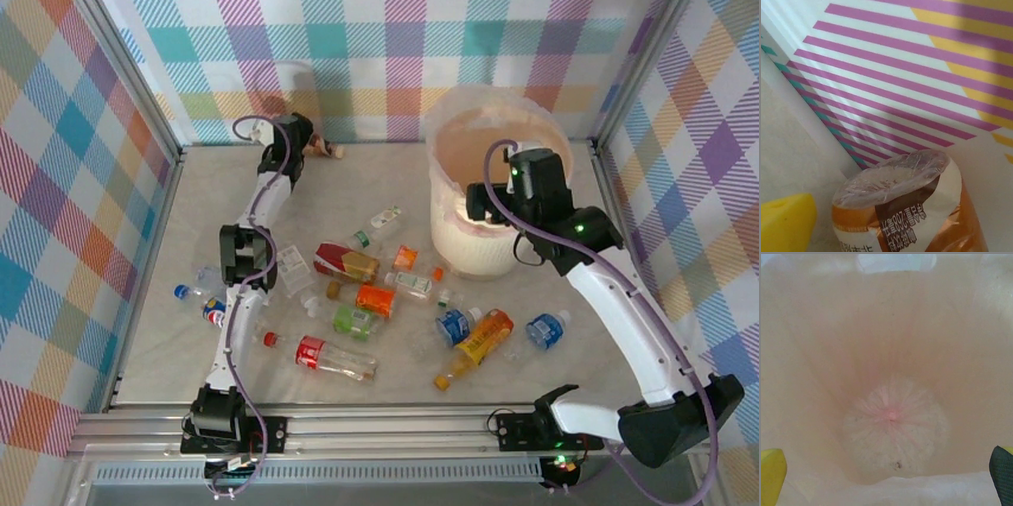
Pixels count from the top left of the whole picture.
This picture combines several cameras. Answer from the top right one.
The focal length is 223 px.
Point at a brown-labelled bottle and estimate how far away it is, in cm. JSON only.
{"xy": [903, 194], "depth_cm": 8.0}
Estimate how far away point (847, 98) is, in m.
0.124
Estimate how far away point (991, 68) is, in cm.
8.4
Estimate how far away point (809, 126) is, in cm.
12.6
